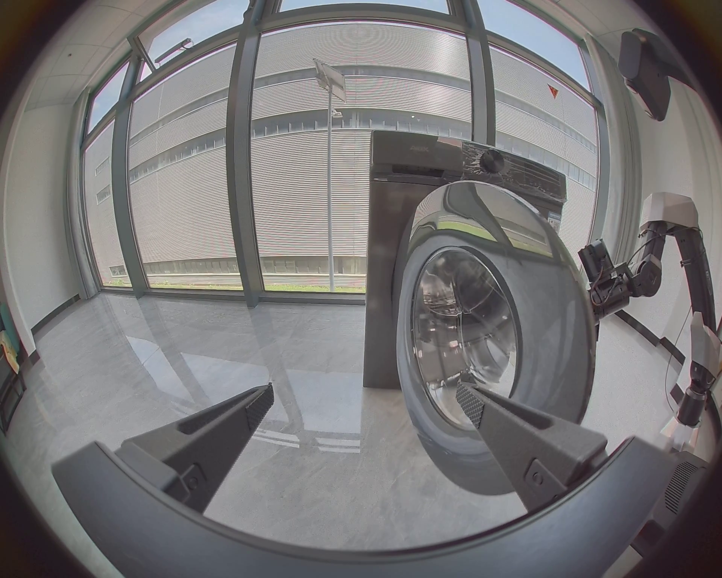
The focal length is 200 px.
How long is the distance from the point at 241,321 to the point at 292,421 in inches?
31.18

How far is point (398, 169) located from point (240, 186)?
1.06 m

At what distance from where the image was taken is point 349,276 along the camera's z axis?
1.35 meters

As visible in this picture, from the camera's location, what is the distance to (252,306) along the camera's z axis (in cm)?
128.3

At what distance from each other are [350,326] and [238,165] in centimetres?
118.3

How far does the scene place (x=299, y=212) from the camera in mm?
1167

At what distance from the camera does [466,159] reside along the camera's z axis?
370 mm

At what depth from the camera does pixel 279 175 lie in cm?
106.4

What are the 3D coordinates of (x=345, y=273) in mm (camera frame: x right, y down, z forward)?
(-103, -109, 1334)

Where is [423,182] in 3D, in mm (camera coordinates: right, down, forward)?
(146, -246, 407)

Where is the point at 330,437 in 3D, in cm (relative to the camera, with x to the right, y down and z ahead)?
(-9.8, 48.4, 53.7)

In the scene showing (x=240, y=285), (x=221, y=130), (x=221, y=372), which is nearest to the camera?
(x=221, y=372)

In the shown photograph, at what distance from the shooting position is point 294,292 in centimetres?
139.7

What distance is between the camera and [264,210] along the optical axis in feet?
3.80

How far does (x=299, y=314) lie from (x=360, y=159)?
3.360 ft

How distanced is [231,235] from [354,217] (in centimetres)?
86.7

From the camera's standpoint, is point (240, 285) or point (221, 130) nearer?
point (221, 130)

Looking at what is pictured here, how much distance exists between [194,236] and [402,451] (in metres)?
1.82

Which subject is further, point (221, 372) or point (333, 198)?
point (333, 198)

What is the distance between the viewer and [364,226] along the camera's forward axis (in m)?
1.19

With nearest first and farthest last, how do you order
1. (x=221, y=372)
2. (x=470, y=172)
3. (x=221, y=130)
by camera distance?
1. (x=470, y=172)
2. (x=221, y=372)
3. (x=221, y=130)

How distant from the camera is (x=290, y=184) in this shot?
42.94 inches

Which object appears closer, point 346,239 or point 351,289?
point 346,239
